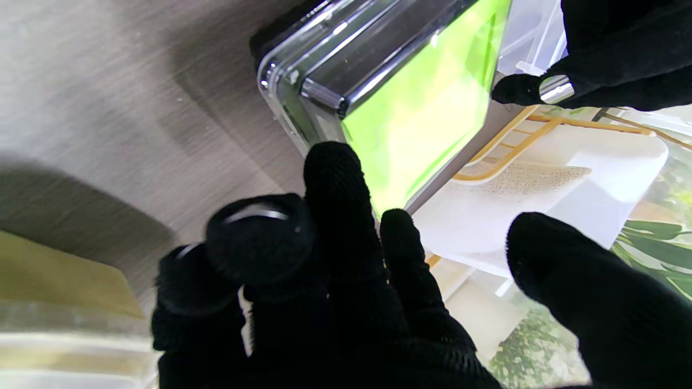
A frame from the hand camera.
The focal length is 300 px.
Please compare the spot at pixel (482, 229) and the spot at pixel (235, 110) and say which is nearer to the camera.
the spot at pixel (235, 110)
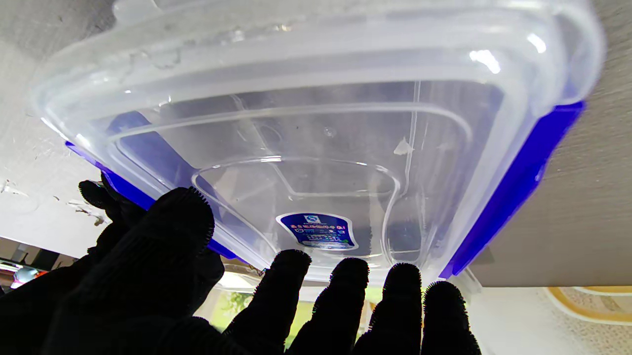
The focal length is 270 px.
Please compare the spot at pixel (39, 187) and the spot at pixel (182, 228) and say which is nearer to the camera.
the spot at pixel (182, 228)
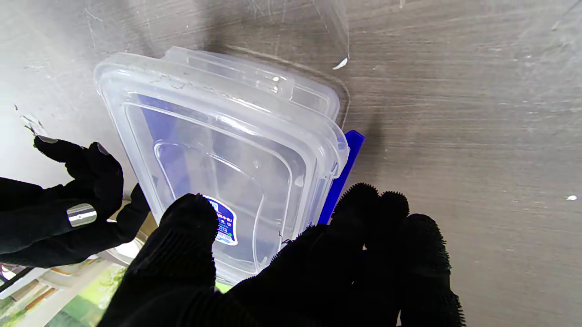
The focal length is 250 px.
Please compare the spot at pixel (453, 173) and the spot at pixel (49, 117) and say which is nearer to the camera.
the spot at pixel (453, 173)
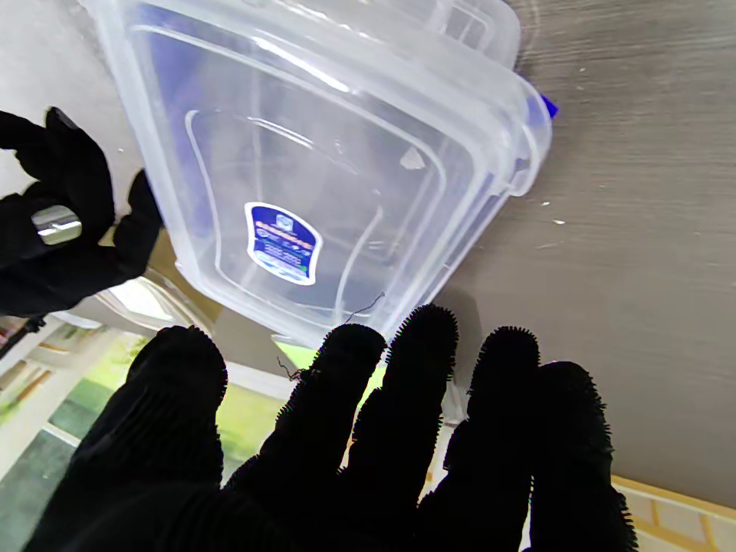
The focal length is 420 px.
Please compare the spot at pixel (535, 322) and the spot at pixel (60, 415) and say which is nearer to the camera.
the spot at pixel (535, 322)
